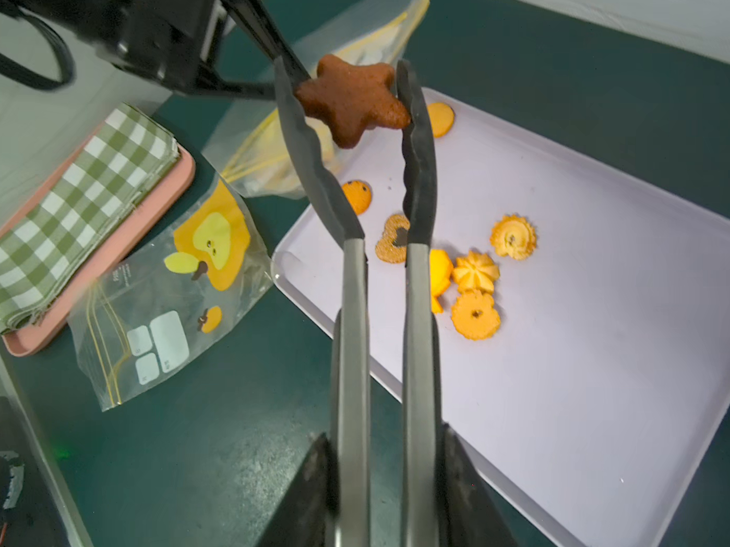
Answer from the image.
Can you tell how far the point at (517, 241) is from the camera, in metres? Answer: About 0.319 m.
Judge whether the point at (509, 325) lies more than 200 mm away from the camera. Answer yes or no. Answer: Yes.
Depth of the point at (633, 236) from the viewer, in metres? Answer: Roughly 0.295 m.
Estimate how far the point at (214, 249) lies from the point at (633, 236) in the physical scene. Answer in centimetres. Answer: The distance is about 42.7 cm.
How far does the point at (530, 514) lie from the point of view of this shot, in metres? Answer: 0.259 m from the camera.
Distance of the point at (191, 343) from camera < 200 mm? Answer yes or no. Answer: No.
